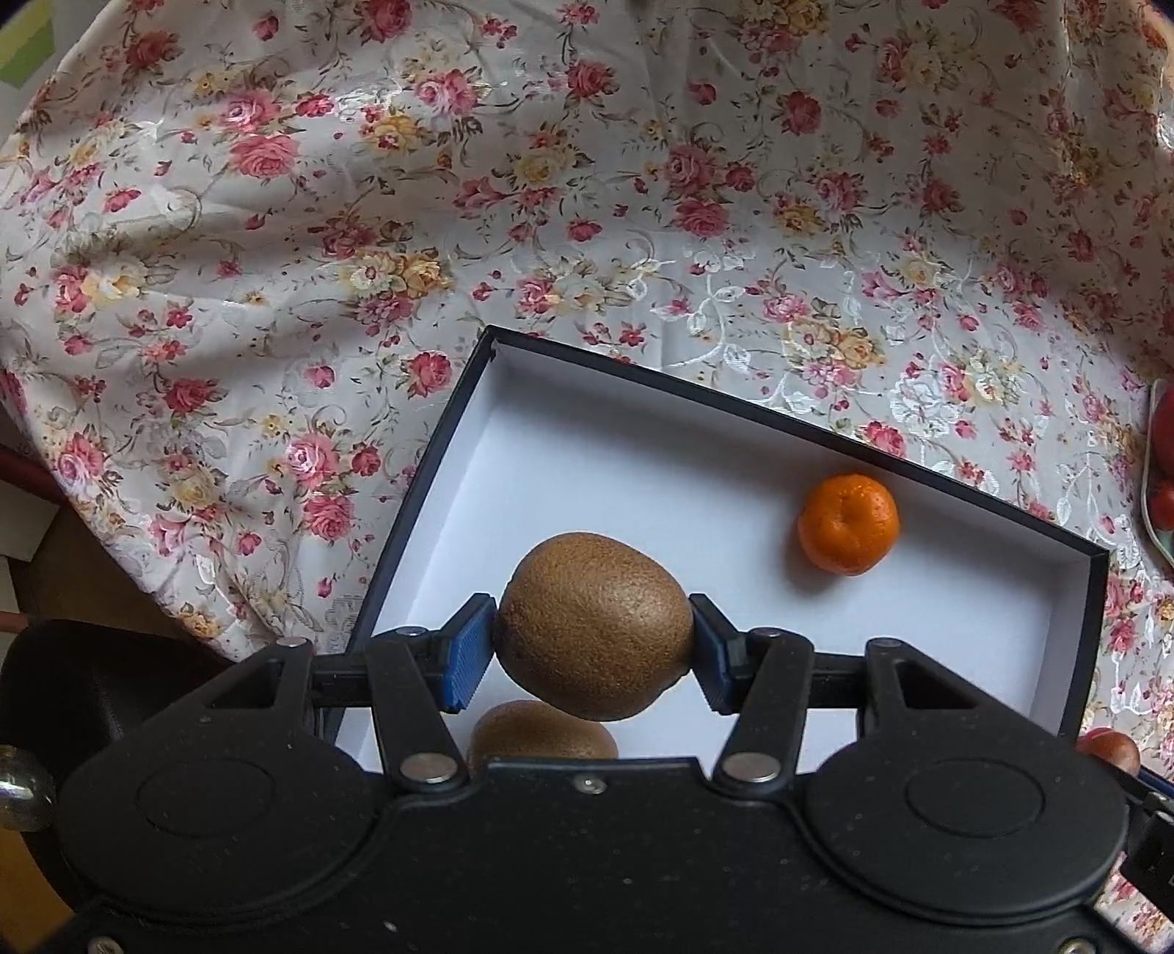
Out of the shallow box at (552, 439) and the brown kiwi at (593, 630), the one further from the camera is the shallow box.
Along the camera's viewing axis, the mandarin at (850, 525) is 19.9 centimetres out.
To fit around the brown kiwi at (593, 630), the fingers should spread 4.8 centimetres.
